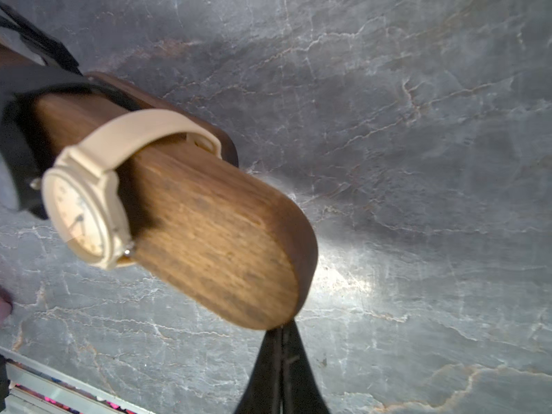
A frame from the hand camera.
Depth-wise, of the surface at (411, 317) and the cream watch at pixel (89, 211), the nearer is the cream watch at pixel (89, 211).
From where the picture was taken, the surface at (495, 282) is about 13 centimetres away.
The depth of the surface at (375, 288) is 15 centimetres.
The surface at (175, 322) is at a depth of 20 centimetres.
